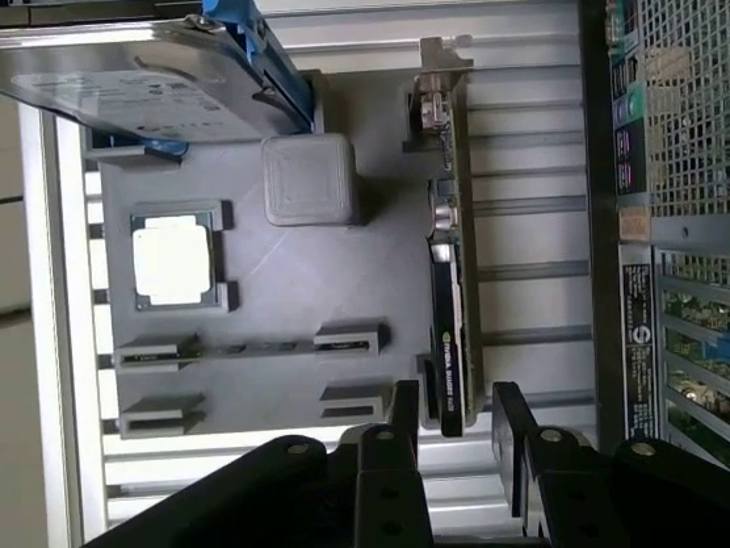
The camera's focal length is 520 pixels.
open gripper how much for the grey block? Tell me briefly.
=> The breadth of the grey block is about 2.9cm.
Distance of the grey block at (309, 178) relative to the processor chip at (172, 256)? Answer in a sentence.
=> Measured point to point, the processor chip and the grey block are 16.3cm apart.
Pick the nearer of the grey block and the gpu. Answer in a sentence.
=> In the depth comparison of the grey block and the gpu, the closer one is the grey block.
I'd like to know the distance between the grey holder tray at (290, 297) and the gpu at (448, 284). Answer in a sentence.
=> The gpu lies at a distance from the grey holder tray of about 11.6cm.
